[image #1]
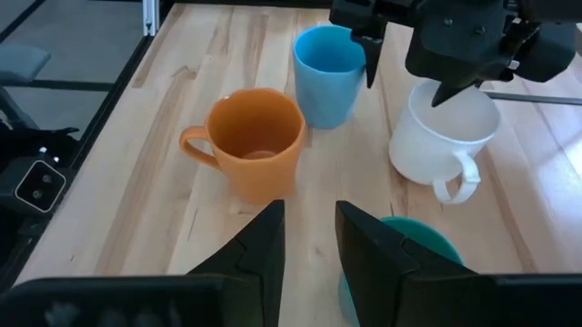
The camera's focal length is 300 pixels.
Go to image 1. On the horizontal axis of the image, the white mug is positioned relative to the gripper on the right.
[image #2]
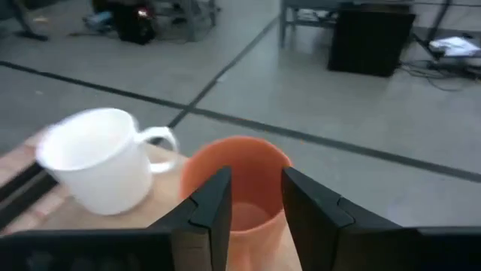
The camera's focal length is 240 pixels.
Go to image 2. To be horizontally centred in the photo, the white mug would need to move right.
